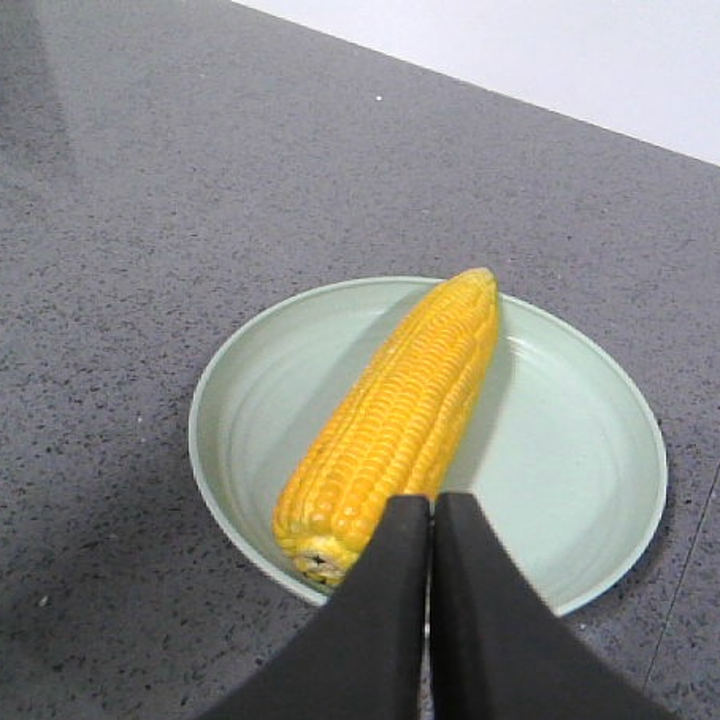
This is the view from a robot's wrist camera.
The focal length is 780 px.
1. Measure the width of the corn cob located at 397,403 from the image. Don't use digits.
Two inches.
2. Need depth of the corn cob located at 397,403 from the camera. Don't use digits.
Twelve inches.
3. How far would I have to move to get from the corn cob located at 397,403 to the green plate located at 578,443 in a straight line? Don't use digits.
Three inches.
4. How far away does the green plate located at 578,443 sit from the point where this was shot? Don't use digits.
Thirteen inches.
